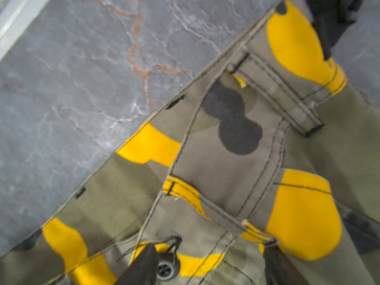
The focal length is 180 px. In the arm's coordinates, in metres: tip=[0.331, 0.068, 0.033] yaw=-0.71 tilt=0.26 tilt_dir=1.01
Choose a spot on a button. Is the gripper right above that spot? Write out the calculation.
Button: pixel (167, 268)
Going straight down, the gripper lands at: (205, 226)
Gap right in the image ≈ -0.020 m
Gap up in the image ≈ -0.008 m
Image right, in the arm's axes = (cos(yaw), sin(yaw)) = (cos(-0.71), sin(-0.71)) = (0.758, -0.652)
Image up, in the arm's axes = (-sin(yaw), cos(yaw)) = (0.652, 0.758)
Move = gap right × image right + gap up × image up = -0.020 × (0.758, -0.652) + (-0.008) × (0.652, 0.758) = (-0.020, 0.007) m
Target = tip + move = (0.331, 0.068) + (-0.020, 0.007) = (0.311, 0.075) m
Distance to move = √((-0.020)² + 0.007²) = 0.021 m
Lined up (within 0.02 m)? 0.021 ≥ 0.02, so no
